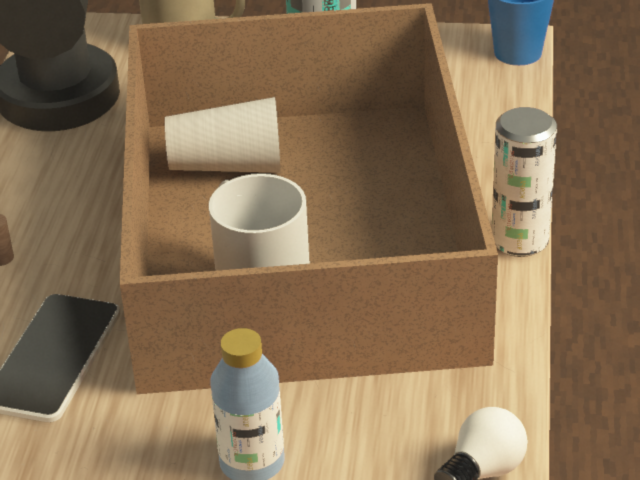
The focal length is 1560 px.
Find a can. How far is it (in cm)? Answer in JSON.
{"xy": [523, 180], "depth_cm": 136.7}
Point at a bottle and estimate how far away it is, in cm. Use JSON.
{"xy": [247, 409], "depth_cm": 117.0}
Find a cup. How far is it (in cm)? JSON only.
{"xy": [225, 139], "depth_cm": 149.0}
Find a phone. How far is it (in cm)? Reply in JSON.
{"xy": [54, 356], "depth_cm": 133.2}
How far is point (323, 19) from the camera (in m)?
1.545
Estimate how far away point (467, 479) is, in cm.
117.5
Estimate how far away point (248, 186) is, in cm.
136.1
